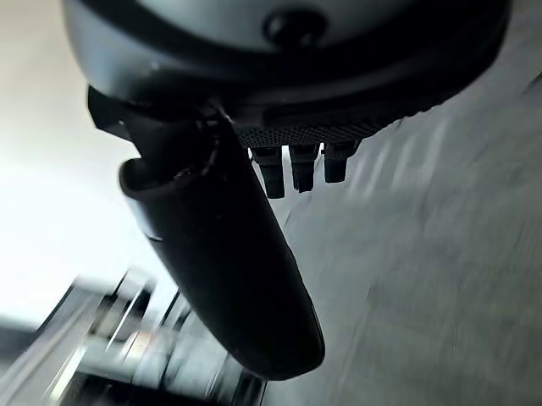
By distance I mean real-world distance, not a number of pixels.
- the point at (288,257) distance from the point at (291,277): 0.6 centimetres
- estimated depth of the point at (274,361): 7.6 centimetres
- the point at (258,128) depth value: 5.8 centimetres
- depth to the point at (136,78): 4.9 centimetres
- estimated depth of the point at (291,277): 6.8 centimetres
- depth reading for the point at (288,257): 7.2 centimetres
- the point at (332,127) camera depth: 5.8 centimetres
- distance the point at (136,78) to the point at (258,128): 2.6 centimetres
